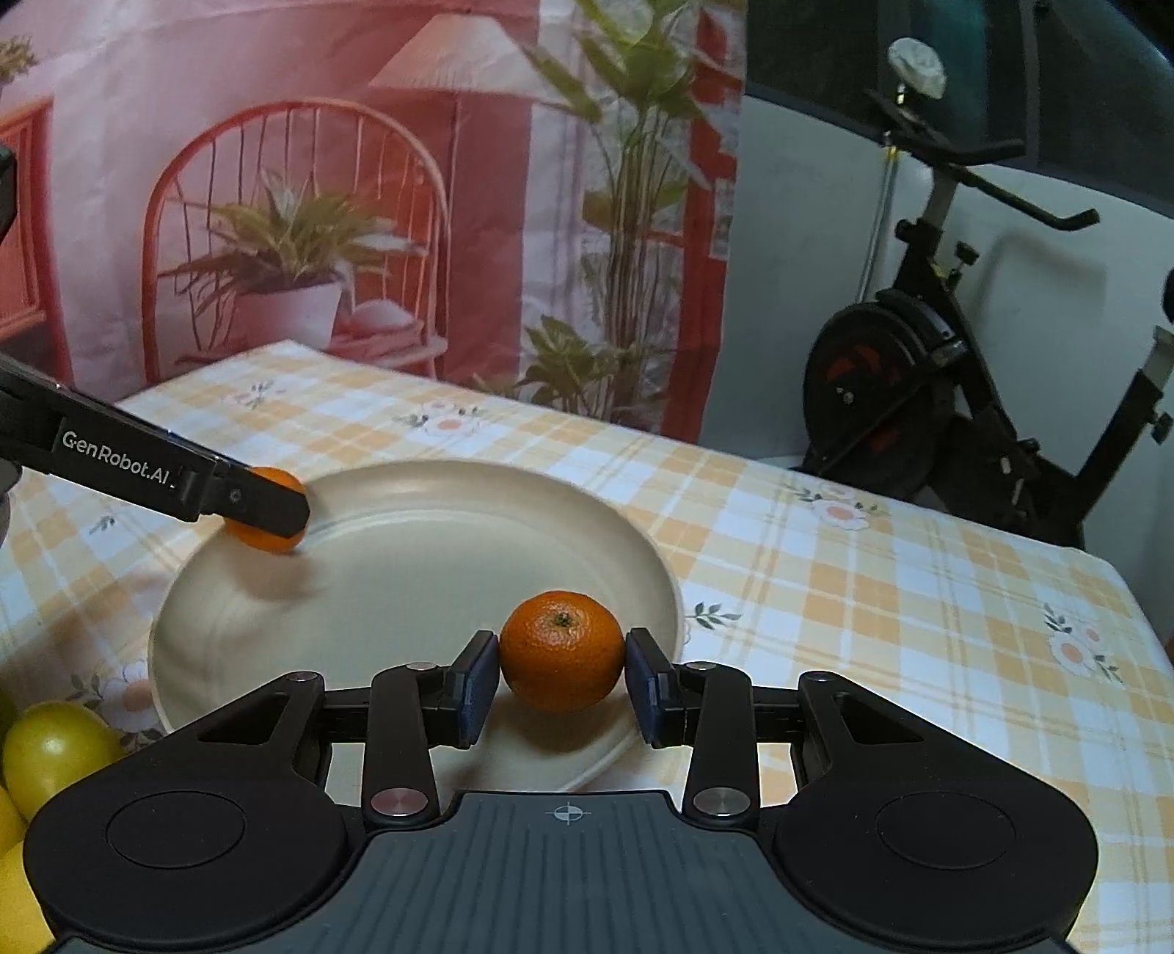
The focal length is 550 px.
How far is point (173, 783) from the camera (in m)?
0.05
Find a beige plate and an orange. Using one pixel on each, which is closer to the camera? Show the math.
Beige plate: pixel (413, 555), depth ≈ 23.7 cm
Orange: pixel (560, 647), depth ≈ 12.9 cm
Depths: 12.9 < 23.7
Answer: orange
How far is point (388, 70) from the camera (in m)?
0.48
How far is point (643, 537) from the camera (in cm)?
21.8
